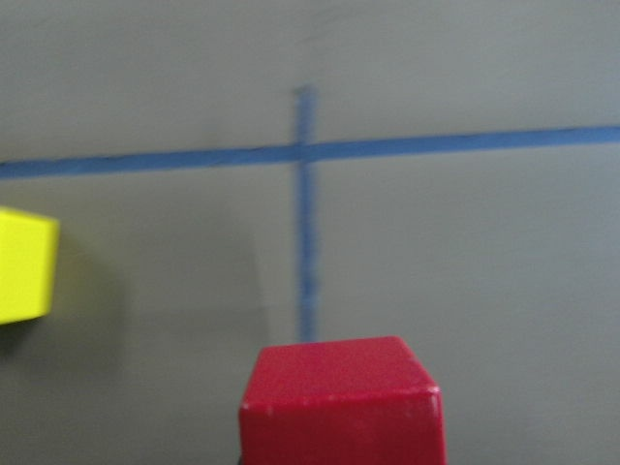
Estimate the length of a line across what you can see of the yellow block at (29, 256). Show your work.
Real size ≈ 5.5 cm
Opposite edges: (29, 213), (29, 318)
Size in the image = 318 − 213 = 105 px
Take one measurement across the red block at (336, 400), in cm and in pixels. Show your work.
Real size ≈ 5.2 cm
Opposite edges: (242, 400), (440, 400)
Size in the image = 440 − 242 = 198 px
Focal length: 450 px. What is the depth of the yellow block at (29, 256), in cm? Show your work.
Distance = focal length × real size ÷ size in the image = 450 × 5.5 ÷ 105 = 23.6 cm
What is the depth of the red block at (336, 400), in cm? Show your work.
Distance = focal length × real size ÷ size in the image = 450 × 5.2 ÷ 198 = 11.8 cm
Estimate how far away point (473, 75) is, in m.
0.268
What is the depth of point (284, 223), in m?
0.258
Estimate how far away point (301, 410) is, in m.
0.116
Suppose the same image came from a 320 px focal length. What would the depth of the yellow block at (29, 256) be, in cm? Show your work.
Distance = focal length × real size ÷ size in the image = 320 × 5.5 ÷ 105 = 16.8 cm
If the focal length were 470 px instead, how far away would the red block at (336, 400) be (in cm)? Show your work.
Distance = focal length × real size ÷ size in the image = 470 × 5.2 ÷ 198 = 12.3 cm
